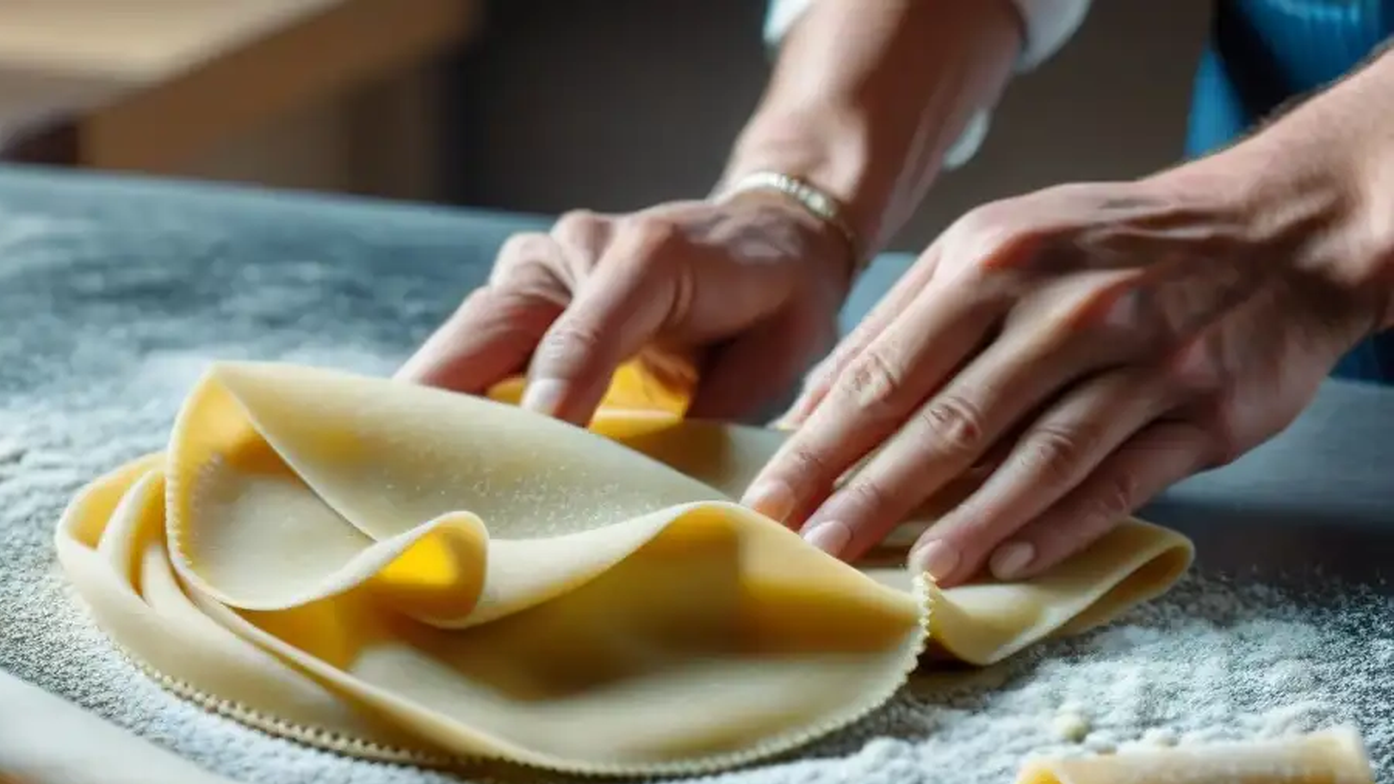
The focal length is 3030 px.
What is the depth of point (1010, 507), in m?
0.904
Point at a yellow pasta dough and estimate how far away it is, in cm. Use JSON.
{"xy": [518, 578], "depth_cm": 85.0}
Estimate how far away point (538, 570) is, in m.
0.850
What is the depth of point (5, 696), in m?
0.825
